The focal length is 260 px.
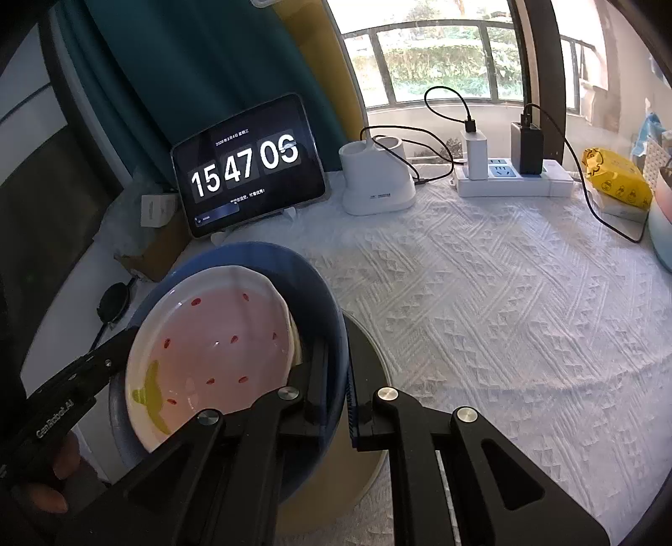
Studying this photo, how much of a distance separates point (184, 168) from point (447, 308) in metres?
0.442

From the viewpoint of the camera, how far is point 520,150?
0.241 meters

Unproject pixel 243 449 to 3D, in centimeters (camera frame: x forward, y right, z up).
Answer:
(5.3, -2.3, -4.5)

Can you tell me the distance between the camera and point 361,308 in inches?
9.38

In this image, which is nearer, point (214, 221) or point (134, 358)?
point (134, 358)

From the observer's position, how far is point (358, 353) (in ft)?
0.336

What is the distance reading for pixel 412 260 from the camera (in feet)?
0.851

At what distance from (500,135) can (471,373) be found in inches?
71.43

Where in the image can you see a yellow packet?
(617, 176)

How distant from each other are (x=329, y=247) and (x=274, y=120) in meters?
0.219

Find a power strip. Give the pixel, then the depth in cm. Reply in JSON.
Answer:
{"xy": [512, 180], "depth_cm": 26.4}

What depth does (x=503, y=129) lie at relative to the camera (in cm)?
125.8

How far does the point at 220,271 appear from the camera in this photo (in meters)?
0.150

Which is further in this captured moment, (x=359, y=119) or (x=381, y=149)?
(x=359, y=119)

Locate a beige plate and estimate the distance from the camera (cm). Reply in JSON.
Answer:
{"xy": [357, 474], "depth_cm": 12.6}

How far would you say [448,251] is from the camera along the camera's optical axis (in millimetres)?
251

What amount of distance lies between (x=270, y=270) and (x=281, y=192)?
0.818 feet

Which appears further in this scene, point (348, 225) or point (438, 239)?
point (348, 225)

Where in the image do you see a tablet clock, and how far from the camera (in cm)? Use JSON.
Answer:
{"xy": [248, 167], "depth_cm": 36.2}

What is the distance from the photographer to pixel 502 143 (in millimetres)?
1285

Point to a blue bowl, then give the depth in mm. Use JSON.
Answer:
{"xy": [311, 290], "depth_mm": 131}

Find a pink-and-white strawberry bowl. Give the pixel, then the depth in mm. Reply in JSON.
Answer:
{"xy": [219, 336], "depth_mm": 156}

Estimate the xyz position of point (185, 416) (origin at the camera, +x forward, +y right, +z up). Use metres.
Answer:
(0.124, -0.092, -0.088)
